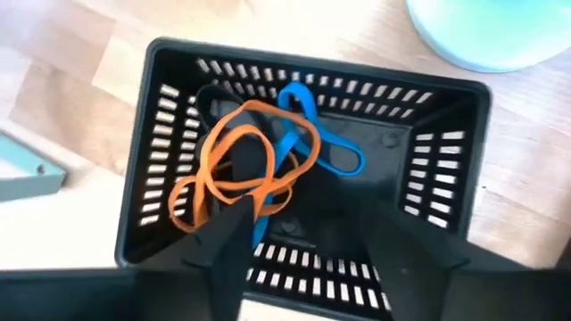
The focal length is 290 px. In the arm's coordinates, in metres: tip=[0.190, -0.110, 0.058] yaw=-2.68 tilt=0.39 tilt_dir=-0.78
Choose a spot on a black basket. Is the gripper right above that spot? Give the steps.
Black basket: pixel (153, 134)
Where the gripper would land: (316, 189)
Error right in the image ≈ -0.081 m
Error up in the image ≈ 0.030 m
Image right, in the arm's axes = (cos(yaw), sin(yaw)) = (cos(-2.68), sin(-2.68)) = (-0.895, -0.445)
Image up, in the arm's axes = (-sin(yaw), cos(yaw)) = (0.445, -0.895)
Move = error right * image right + error up * image up = -0.081 * (-0.895, -0.445) + 0.030 * (0.445, -0.895) = (0.086, 0.009) m
New position = tip + move = (0.190, -0.110) + (0.086, 0.009) = (0.276, -0.101) m
Length of the move = sqrt(0.086^2 + 0.009^2) = 0.086 m
Lined up (within 0.02 m)? 0.086 >= 0.02, so no
